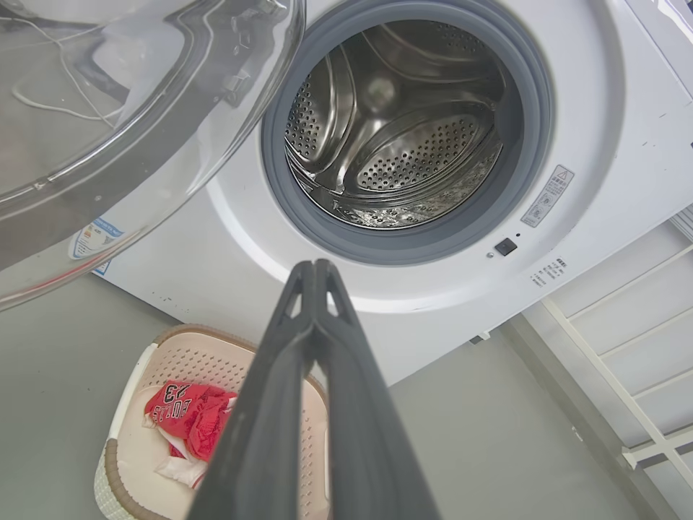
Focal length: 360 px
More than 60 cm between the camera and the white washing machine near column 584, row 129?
no

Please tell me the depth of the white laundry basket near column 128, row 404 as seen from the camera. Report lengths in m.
0.356 m

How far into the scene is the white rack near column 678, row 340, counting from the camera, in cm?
156.4 cm

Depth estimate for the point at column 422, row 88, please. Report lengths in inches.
28.1 in

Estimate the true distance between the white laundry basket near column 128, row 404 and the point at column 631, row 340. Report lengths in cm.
196.7 cm

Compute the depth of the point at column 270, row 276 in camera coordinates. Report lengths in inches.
21.3 in

